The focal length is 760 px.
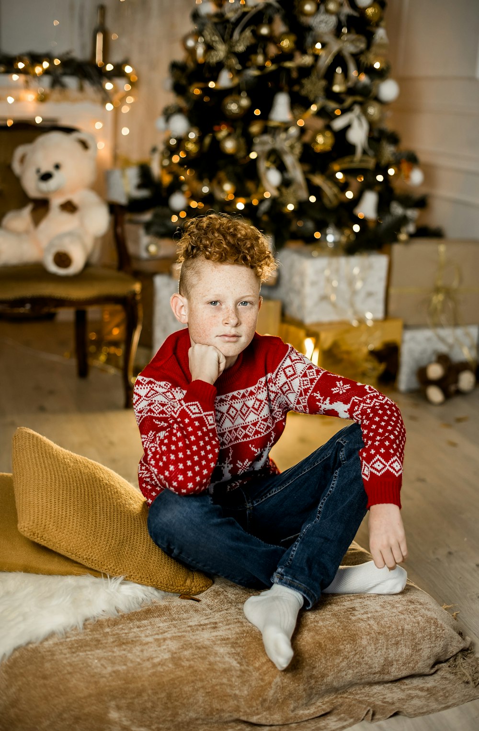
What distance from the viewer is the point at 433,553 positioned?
6.40 feet

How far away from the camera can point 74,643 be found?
128 centimetres

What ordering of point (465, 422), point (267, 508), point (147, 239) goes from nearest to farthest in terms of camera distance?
point (267, 508) < point (465, 422) < point (147, 239)

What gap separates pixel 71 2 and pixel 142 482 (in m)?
3.50

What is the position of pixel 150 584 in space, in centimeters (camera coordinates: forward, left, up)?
(142, 17, -41)

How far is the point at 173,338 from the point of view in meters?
1.55

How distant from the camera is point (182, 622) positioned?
1.35 m

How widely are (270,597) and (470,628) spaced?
536 mm

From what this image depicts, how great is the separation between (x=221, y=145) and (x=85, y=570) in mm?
2073

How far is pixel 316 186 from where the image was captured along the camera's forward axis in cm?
322

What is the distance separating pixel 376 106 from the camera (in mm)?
3070

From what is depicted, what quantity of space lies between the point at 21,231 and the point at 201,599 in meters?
2.17

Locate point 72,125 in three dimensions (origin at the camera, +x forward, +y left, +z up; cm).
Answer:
(415, 91, 131)

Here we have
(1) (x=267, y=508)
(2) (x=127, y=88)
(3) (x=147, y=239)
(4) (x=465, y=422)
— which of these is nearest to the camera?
(1) (x=267, y=508)

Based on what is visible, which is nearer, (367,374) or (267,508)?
(267,508)

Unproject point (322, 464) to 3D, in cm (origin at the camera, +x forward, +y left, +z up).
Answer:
(151, -16, -20)

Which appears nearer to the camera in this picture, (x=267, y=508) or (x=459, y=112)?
(x=267, y=508)

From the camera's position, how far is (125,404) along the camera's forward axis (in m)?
2.99

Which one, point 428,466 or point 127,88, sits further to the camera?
point 127,88

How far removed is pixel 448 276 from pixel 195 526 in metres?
2.29

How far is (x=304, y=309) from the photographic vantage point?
3080 mm

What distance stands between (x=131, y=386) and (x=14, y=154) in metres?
1.11

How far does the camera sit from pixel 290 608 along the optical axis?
1.31 meters
